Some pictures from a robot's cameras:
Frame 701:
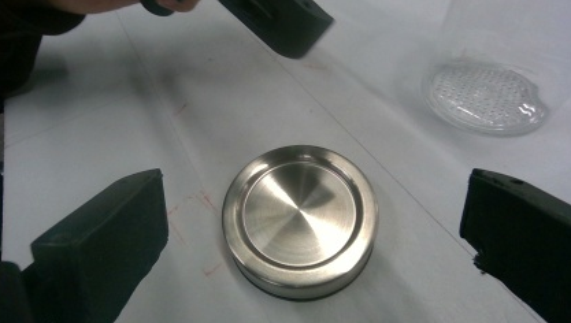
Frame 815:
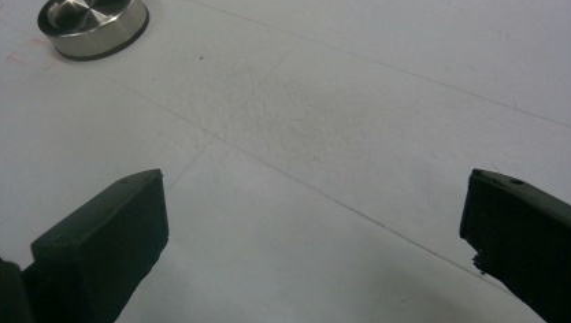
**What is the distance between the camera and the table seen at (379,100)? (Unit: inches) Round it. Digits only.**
7

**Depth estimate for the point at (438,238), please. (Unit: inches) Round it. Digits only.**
5

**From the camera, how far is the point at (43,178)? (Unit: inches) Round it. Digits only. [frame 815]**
7

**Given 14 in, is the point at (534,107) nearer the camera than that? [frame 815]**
Yep

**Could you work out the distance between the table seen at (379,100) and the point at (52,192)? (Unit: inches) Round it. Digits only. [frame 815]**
7

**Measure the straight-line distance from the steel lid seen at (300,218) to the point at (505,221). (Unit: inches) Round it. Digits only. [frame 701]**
3

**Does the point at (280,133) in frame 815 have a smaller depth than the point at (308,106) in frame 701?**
Yep

